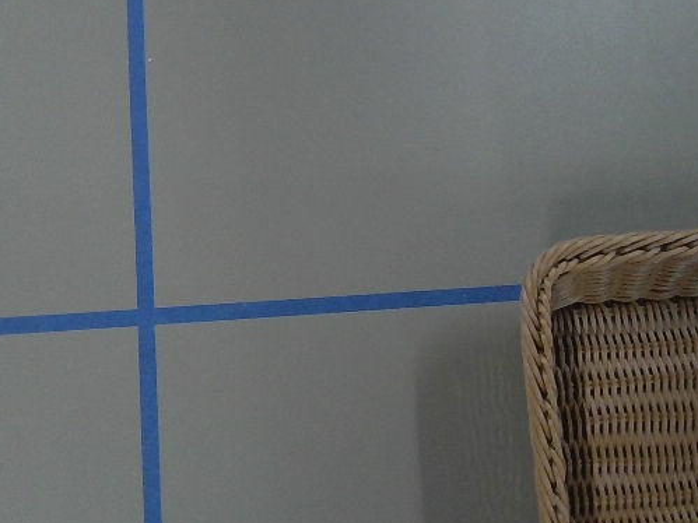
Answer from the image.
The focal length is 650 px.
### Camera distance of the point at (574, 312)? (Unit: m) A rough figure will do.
0.41 meters

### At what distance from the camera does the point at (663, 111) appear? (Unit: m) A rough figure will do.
0.44 meters

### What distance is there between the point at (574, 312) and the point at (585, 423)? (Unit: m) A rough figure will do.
0.07 meters

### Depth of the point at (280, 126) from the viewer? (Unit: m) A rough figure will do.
0.41 meters

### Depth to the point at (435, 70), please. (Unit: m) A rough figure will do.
0.43 meters

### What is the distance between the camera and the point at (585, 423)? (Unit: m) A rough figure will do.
0.40 meters

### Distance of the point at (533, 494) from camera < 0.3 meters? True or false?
false

